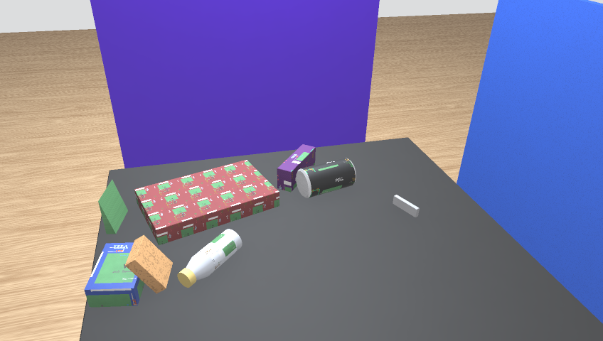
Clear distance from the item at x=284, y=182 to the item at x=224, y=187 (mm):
29
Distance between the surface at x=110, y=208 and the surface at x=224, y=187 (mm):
226
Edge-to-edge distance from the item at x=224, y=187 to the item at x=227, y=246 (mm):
57
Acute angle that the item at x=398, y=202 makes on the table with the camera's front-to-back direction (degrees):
39
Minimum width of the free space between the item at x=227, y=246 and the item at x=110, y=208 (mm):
196
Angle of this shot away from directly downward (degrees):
59
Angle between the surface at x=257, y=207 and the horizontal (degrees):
90
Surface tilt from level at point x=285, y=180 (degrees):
90
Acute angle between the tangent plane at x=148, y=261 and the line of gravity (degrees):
32
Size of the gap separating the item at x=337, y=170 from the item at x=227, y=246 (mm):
204
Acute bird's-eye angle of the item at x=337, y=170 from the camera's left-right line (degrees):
28
